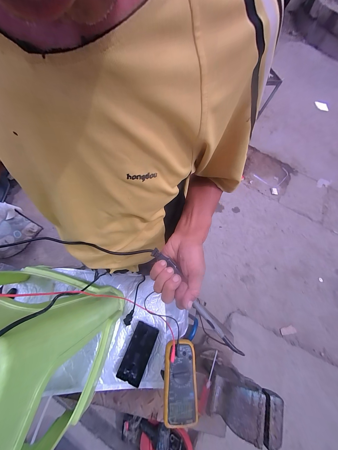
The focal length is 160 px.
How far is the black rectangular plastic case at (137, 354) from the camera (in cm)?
54.2
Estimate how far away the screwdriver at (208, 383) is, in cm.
45.7
